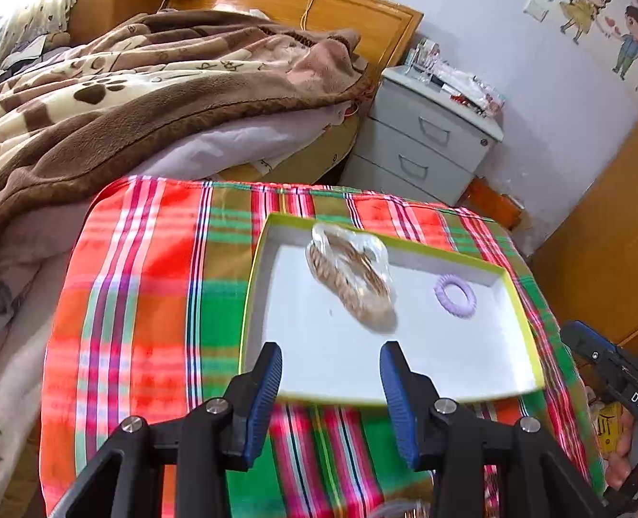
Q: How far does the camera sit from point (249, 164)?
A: I'd estimate 53.5 centimeters.
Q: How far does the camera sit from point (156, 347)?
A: I'd estimate 17.6 centimeters.
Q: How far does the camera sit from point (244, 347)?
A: I'd estimate 17.2 centimeters.
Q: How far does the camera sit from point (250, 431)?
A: I'd estimate 6.8 centimeters.
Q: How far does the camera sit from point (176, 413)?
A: I'd estimate 15.3 centimeters.
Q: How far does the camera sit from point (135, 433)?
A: I'd estimate 6.0 centimeters.
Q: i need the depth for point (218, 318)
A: Its depth is about 20.7 centimeters.
